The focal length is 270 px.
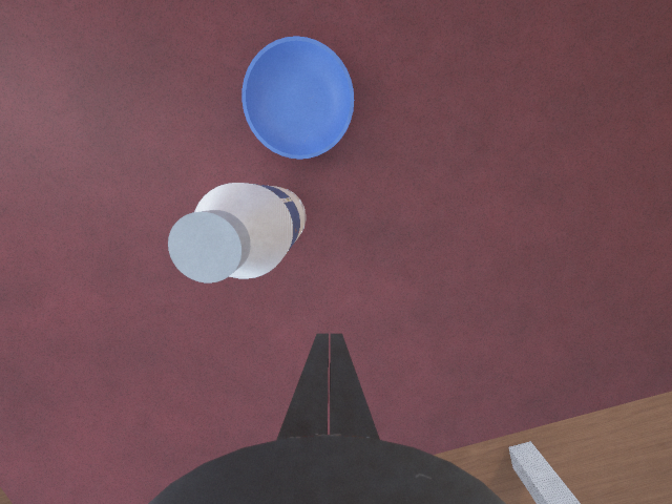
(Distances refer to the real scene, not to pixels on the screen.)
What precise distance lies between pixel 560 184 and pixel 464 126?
0.355 feet

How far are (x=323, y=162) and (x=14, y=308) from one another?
1.125ft

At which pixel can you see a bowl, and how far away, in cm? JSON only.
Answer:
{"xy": [297, 97], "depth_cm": 23.3}

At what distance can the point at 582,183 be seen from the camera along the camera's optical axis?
0.26 meters

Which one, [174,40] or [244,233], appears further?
[174,40]

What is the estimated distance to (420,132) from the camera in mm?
245

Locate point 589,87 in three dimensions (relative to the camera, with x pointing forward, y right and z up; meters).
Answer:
(0.239, 0.223, 0.144)

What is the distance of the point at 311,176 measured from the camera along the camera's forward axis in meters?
0.25

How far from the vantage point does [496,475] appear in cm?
126.2

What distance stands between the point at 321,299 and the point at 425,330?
11.4 centimetres

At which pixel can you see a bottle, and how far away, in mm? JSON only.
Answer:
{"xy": [228, 239], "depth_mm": 112}

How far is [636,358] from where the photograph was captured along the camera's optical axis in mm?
298

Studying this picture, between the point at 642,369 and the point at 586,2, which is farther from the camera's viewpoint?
the point at 642,369

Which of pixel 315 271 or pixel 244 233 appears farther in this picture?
pixel 315 271

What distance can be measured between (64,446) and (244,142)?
0.40 metres

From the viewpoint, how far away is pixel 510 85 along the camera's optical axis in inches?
9.35

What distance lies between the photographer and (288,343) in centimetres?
28.7

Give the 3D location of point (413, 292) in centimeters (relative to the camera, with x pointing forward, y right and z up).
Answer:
(27.7, 7.9, -4.1)

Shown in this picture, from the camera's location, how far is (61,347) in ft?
0.93
